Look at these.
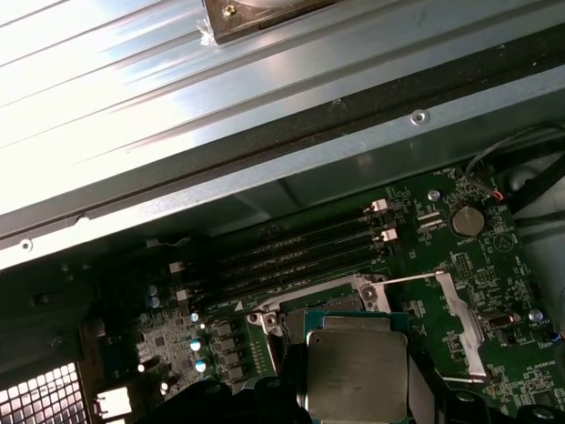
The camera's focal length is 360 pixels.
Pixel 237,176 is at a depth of 114 mm.
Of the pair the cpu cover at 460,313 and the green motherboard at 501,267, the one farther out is the green motherboard.
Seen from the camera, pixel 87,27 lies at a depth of 328 mm.
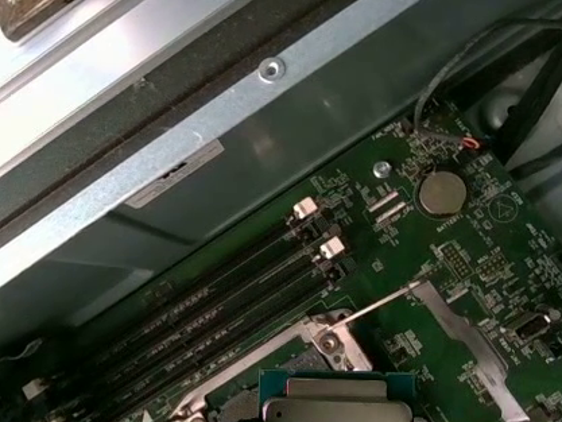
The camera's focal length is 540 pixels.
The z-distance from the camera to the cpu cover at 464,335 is 237 mm.
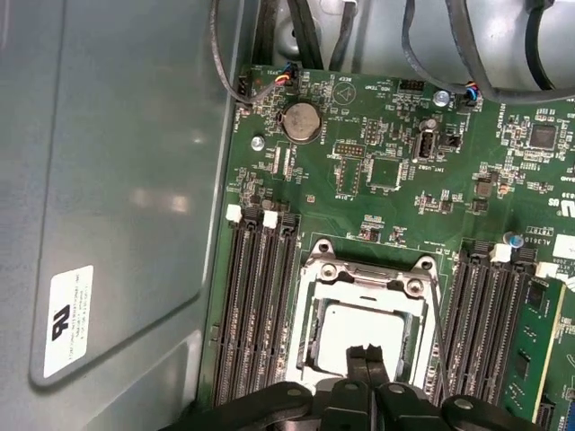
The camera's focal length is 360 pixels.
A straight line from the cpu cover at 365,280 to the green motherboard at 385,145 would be 73 mm long.
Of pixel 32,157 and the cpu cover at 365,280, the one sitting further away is the cpu cover at 365,280.
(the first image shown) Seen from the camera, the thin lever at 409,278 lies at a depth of 244 mm.
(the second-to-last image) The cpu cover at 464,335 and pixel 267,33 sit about 180 mm from each other.
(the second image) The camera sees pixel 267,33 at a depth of 102 mm.
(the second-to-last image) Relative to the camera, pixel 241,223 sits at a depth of 246 mm.
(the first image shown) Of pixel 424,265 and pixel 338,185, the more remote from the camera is pixel 424,265.
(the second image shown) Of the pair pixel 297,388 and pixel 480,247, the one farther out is pixel 480,247.
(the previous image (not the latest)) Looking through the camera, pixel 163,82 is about 101 mm away.
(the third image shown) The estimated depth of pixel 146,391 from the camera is 166 mm.
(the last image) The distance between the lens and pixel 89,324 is 113 mm.
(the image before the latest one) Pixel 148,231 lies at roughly 176 mm from the camera.
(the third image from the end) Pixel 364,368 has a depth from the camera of 145 mm.
